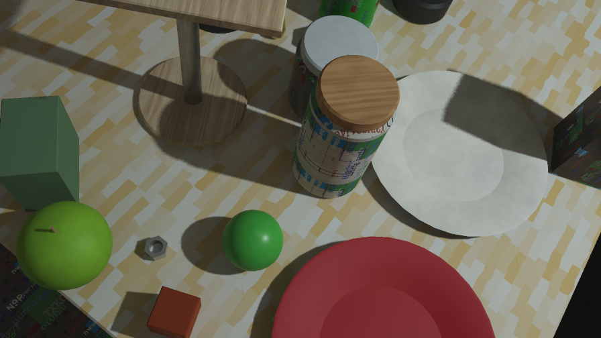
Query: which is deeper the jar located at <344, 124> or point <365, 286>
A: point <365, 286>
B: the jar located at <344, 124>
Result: A
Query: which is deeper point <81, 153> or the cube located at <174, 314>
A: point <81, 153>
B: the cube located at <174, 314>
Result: A
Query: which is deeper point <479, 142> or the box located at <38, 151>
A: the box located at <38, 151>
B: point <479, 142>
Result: B
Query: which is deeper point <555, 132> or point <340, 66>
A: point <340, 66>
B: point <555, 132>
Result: B
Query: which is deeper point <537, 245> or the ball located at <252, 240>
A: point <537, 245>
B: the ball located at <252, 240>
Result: A
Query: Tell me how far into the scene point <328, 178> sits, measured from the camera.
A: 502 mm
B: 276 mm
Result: A
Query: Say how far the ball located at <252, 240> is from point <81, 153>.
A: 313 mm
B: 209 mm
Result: B
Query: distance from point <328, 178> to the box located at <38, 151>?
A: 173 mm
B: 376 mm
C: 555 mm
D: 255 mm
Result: D
